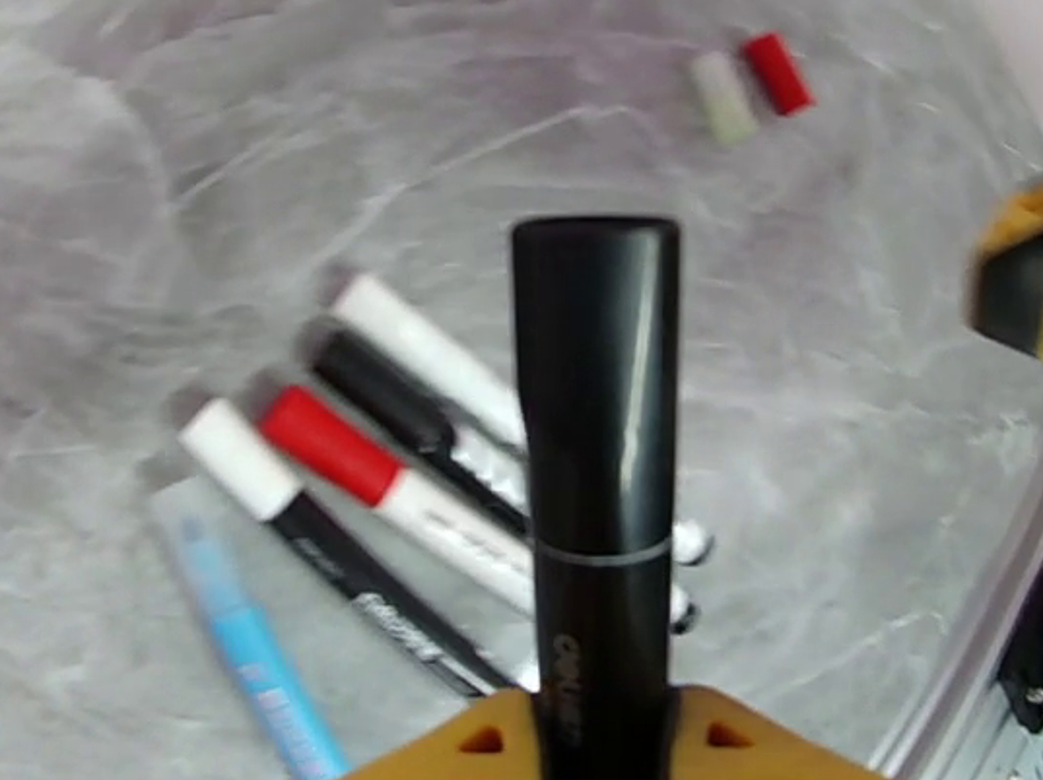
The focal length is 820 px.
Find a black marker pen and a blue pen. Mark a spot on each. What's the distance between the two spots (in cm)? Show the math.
Black marker pen: at (595, 282), depth ≈ 6.8 cm
Blue pen: at (245, 643), depth ≈ 17.9 cm
Gap across the image ≈ 12.5 cm
Depth gap = 17.9 - 6.8 = 11.1 cm
Total distance = sqrt(gap across the image^2 + depth gap^2) = sqrt(12.5^2 + 11.1^2) = 16.7 cm
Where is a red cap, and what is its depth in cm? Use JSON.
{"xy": [300, 425], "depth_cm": 19.9}
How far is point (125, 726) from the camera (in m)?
0.163
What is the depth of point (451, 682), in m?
0.208
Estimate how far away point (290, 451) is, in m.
0.200
